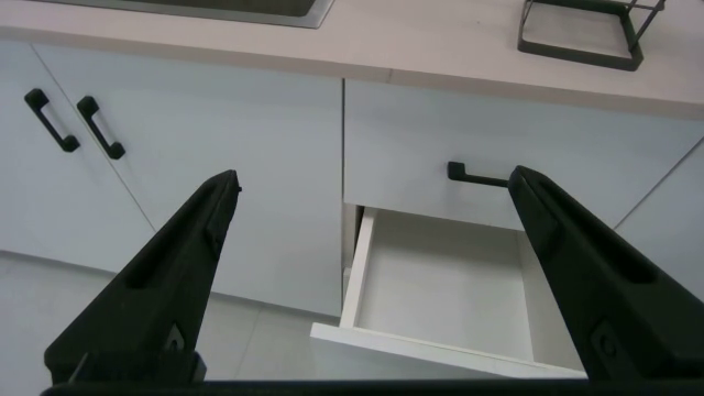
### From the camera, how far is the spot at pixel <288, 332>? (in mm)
881 mm.

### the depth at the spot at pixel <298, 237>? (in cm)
58.3 cm.

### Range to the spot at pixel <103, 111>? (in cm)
45.8 cm.

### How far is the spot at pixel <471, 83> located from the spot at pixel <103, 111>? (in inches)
17.7 in.

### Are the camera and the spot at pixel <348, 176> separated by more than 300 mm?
Yes.

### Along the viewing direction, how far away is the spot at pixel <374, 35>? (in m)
0.372 m.

